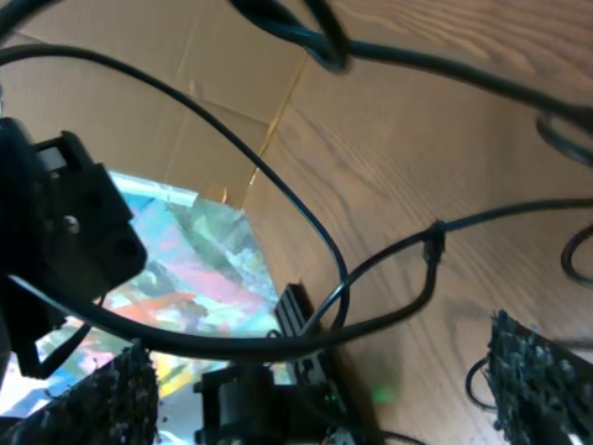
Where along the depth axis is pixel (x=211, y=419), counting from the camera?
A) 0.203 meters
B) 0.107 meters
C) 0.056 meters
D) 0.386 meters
D
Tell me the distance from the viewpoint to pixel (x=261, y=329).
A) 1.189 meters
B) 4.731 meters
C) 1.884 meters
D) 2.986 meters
A
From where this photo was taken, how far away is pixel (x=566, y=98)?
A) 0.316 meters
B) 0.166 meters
A
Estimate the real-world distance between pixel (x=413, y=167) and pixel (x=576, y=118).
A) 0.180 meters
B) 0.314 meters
A
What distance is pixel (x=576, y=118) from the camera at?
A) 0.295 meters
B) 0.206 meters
A
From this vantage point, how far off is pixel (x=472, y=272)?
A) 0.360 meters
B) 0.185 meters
A
